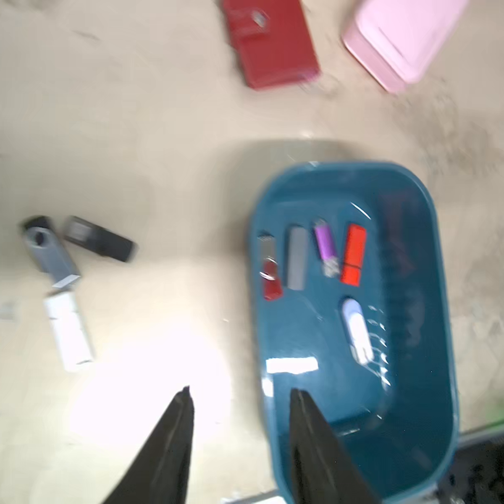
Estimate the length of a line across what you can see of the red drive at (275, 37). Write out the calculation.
Actual size ≈ 7.1 cm
Edges: (234, 48), (308, 30)
Size in the image = √((308 − 234)² + (48 − 30)²) = 76 px
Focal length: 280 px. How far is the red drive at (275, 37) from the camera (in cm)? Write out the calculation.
Distance = focal length × actual size ÷ size in the image = 280 × 7.1 ÷ 76 = 26.2 cm
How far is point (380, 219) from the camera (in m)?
0.276
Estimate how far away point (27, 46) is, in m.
0.219
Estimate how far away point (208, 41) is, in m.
0.253
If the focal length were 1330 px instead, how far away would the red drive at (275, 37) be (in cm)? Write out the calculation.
Distance = focal length × actual size ÷ size in the image = 1330 × 7.1 ÷ 76 = 124.2 cm
